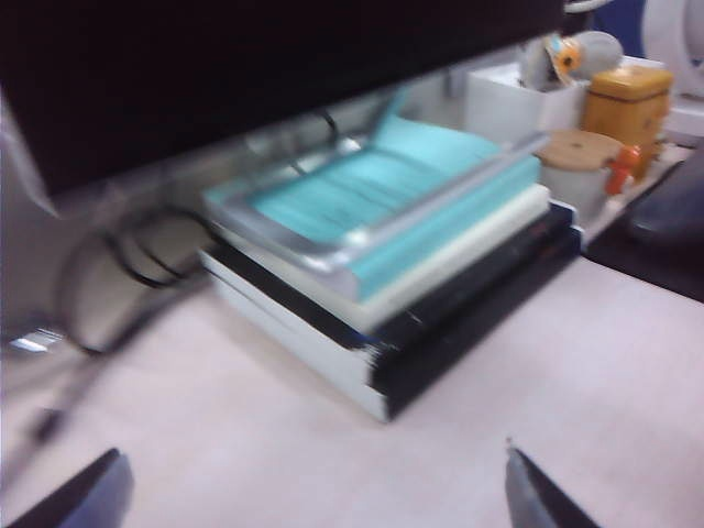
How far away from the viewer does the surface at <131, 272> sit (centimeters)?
around 45.0 cm
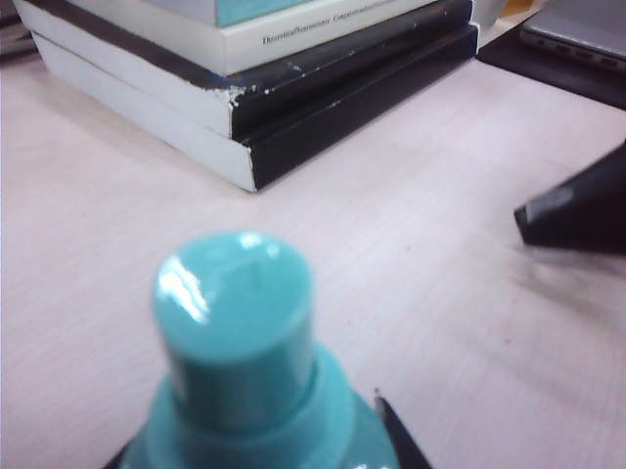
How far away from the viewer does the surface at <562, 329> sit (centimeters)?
around 18.7 cm
